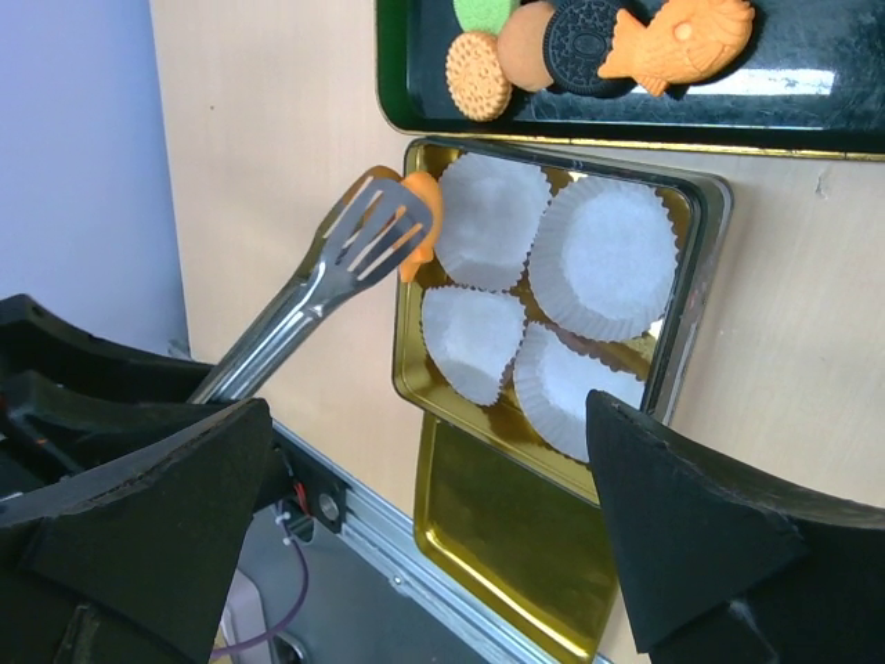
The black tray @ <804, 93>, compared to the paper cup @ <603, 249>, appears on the right side in the image.
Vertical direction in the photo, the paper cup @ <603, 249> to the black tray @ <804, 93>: up.
